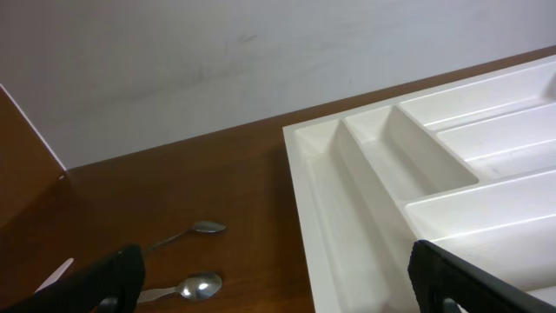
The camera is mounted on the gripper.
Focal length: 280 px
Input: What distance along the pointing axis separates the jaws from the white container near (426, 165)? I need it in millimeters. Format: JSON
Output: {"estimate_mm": 239}
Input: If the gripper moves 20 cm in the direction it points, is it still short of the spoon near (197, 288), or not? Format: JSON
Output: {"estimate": false}
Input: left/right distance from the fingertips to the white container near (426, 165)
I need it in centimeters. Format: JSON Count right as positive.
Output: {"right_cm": 18.3}
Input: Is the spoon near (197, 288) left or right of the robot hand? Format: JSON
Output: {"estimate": "left"}
